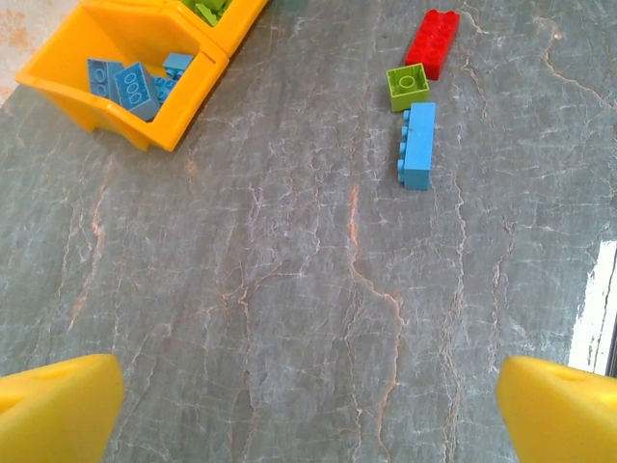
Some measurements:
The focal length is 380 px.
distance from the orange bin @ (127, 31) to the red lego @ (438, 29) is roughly 0.328 metres
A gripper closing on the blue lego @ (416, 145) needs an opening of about 0.025 metres.
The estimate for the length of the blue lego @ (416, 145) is 0.069 metres.
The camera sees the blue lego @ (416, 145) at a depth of 0.292 metres.
